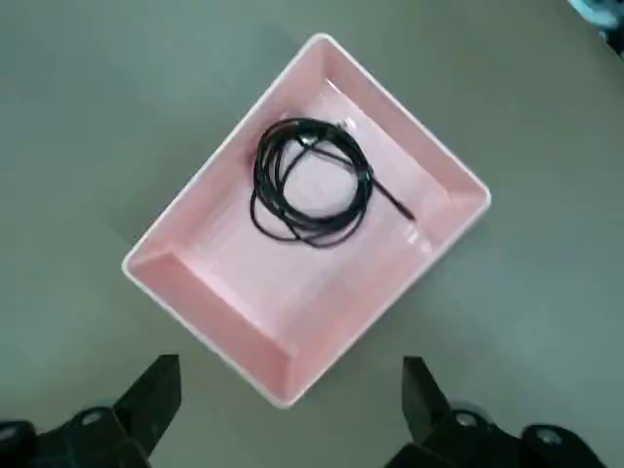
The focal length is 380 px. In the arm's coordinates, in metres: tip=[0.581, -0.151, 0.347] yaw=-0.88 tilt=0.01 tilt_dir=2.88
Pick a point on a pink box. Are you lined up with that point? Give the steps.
Pink box: at (280, 309)
Going straight down, the gripper lands at: (314, 244)
Error right in the picture ≈ -0.045 m
Error up in the picture ≈ -0.090 m
Picture right, in the arm's axes = (cos(yaw), sin(yaw)) = (cos(-0.88), sin(-0.88)) = (0.637, -0.771)
Picture up, in the arm's axes = (-sin(yaw), cos(yaw)) = (0.771, 0.637)
Move = error right * picture right + error up * picture up = -0.045 * (0.637, -0.771) + (-0.090) * (0.771, 0.637) = (-0.098, -0.023) m
Target = tip + move = (0.581, -0.151) + (-0.098, -0.023) = (0.483, -0.174) m
Distance to move = sqrt((-0.098)^2 + (-0.023)^2) = 0.101 m
Lined up (within 0.02 m)? 0.101 >= 0.02, so no
